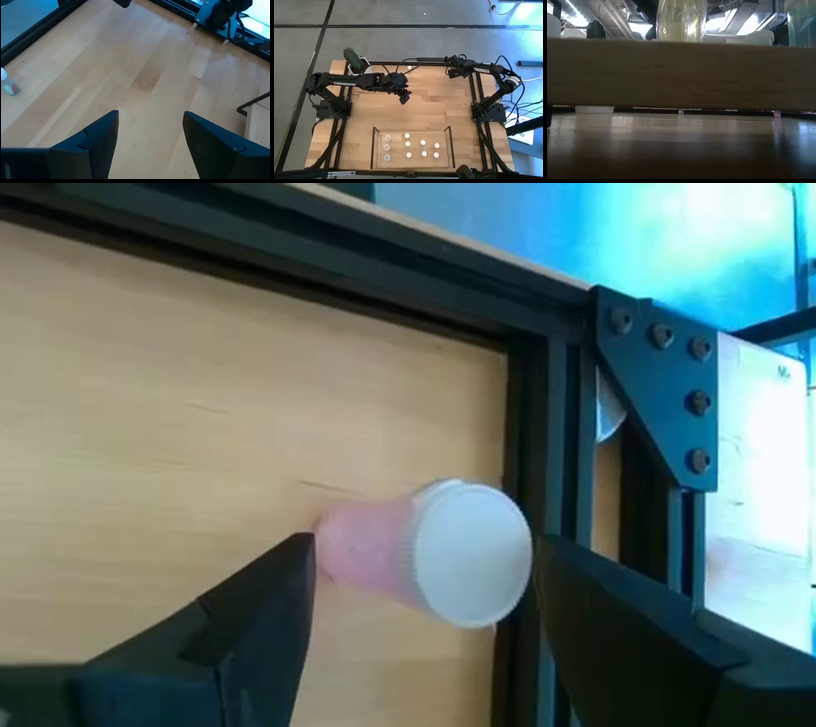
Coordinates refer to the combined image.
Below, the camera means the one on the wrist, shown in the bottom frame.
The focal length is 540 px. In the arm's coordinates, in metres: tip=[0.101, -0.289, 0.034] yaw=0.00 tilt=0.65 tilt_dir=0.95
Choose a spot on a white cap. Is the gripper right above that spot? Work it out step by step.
White cap: pixel (426, 550)
Going straight down, the gripper lands at: (420, 573)
Error right in the image ~ -0.005 m
Error up in the image ~ 0.005 m
Image right, in the arm's axes = (cos(yaw), sin(yaw)) = (cos(0.00), sin(0.00)) = (1.000, 0.000)
Image up, in the arm's axes = (-sin(yaw), cos(yaw)) = (0.000, 1.000)
Move = error right * image right + error up * image up = -0.005 * (1.000, 0.000) + 0.005 * (0.000, 1.000) = (-0.005, 0.005) m
Goal = tip + move = (0.101, -0.289) + (-0.005, 0.005) = (0.096, -0.284) m
Length of the move = sqrt((-0.005)**2 + 0.005**2) = 0.007 m
Lined up (within 0.02 m)? 0.007 < 0.02, so yes
